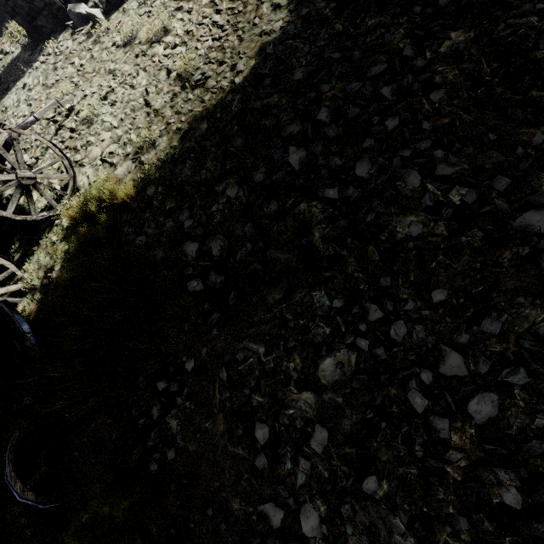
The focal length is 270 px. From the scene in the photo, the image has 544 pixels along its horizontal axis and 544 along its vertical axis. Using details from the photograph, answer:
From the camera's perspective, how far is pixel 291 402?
7.55 ft

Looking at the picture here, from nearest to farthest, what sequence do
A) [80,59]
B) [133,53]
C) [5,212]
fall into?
[5,212] < [133,53] < [80,59]

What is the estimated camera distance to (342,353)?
2268mm

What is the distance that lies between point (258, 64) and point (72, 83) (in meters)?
4.09

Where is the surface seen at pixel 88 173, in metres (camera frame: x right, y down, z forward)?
(-2.86, -1.53, 4.25)

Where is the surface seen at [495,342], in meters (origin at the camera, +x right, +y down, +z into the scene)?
(1.59, 0.50, 1.93)

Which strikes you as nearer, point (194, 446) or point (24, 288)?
point (194, 446)

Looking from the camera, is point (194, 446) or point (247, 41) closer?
point (194, 446)

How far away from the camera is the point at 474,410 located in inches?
72.7

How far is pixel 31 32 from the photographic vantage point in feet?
20.1

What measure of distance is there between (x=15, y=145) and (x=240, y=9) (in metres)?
3.69

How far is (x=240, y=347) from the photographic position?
2600 millimetres

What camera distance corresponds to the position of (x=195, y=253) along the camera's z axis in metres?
3.07

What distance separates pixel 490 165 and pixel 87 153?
210 inches

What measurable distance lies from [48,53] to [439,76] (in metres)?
7.76

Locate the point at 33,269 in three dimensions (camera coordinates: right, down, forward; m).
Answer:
(-3.52, -0.03, 4.02)

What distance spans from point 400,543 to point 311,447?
769mm

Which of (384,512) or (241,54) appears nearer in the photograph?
(384,512)

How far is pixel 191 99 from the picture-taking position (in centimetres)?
389

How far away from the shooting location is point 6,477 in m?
2.74

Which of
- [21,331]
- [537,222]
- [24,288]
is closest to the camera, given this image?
[537,222]

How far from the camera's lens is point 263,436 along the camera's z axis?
7.51 ft

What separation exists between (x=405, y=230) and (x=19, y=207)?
5.84m
